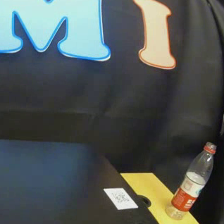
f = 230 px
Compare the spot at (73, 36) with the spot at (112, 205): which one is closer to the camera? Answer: the spot at (112, 205)
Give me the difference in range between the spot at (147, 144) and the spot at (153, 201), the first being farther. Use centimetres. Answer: roughly 21.4 centimetres
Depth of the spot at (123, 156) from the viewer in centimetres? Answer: roughly 75.3 centimetres
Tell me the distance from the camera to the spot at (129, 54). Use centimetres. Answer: roughly 68.5 centimetres
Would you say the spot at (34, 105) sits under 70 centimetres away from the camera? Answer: yes
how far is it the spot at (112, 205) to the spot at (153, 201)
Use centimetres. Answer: roughly 42.2 centimetres
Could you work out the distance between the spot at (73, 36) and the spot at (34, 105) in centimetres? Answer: roughly 24.2 centimetres
